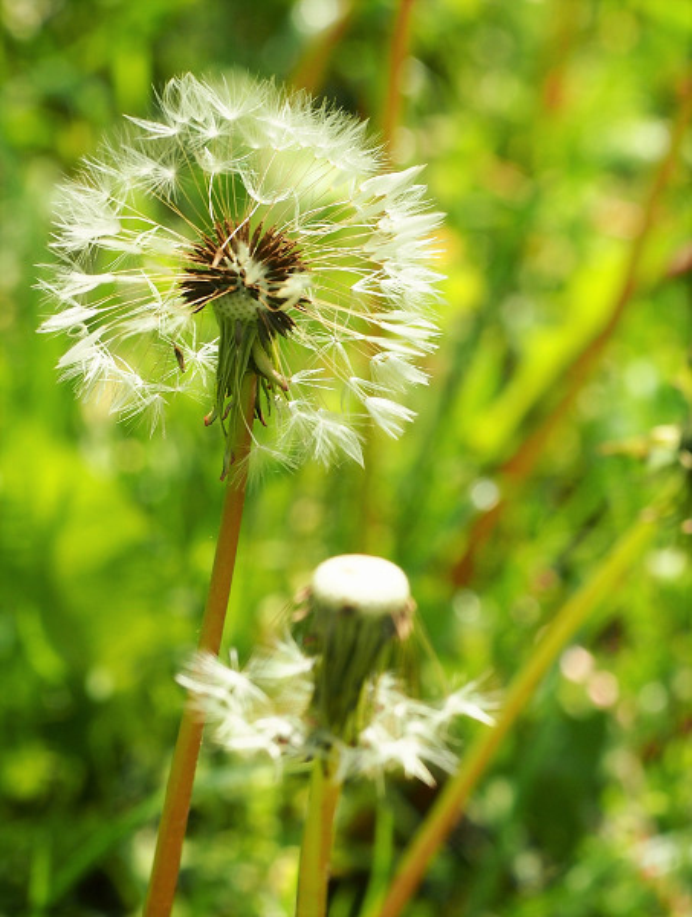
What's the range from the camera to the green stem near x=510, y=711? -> About 210 mm.
